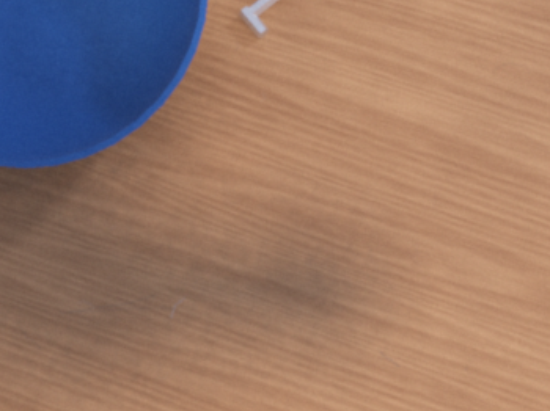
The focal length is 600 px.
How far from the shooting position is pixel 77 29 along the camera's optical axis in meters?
0.286

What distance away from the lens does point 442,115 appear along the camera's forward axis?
27.3 centimetres

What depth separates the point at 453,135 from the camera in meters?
0.272

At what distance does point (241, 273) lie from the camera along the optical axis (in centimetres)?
27.1

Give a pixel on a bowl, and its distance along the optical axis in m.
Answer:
(38, 0), 0.289 m

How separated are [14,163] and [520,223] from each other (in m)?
0.216

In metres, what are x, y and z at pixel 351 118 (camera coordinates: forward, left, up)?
(0.276, -0.035, 0.040)

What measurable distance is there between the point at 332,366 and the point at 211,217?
0.086 metres

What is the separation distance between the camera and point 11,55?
287 mm

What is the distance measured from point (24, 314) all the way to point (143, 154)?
0.303 ft

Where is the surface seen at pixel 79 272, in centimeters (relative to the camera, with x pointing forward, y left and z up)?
(27.6, 9.0, -3.1)

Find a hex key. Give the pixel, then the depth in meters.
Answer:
[269, 0], 0.280 meters

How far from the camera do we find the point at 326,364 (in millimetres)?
263

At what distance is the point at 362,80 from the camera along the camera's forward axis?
27.8 cm

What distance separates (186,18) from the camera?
26.4 centimetres
